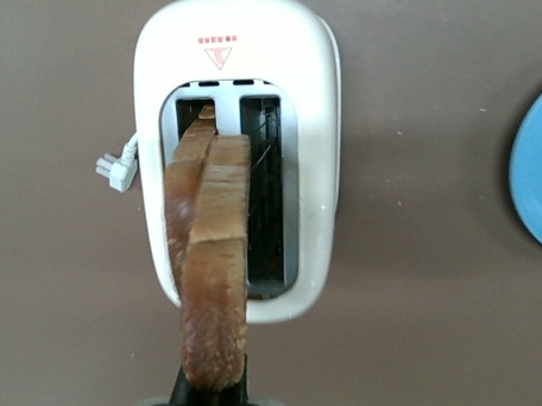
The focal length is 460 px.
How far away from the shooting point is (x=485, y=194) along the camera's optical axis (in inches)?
17.34

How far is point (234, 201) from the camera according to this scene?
0.17 meters

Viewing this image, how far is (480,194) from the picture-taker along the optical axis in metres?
0.44

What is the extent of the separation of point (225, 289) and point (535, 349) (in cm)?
47.2

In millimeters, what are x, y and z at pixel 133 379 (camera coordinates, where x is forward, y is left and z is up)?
(571, 174, -224)

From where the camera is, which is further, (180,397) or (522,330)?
(522,330)

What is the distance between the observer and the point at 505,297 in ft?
1.54

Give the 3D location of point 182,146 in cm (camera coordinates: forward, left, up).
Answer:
(26.9, 5.2, 3.3)

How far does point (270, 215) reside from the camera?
31.8 cm

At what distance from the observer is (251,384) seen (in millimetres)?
547

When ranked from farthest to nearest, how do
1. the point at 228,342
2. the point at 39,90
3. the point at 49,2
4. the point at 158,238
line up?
1. the point at 39,90
2. the point at 49,2
3. the point at 158,238
4. the point at 228,342

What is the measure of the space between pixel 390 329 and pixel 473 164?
0.19m

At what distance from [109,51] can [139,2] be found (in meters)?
0.06

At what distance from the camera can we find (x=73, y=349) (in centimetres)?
57.0

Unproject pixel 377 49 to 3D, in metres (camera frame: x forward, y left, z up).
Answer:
(0.413, -0.094, 0.136)

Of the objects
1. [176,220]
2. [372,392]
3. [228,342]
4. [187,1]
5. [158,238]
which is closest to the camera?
[228,342]

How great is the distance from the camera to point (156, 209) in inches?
12.20

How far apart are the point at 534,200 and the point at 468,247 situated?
0.235 ft

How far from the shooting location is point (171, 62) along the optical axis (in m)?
0.28

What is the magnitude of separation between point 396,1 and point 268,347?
1.240 ft

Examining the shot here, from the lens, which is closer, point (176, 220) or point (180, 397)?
point (180, 397)

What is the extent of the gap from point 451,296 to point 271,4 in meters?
0.35

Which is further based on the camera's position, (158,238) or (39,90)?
(39,90)
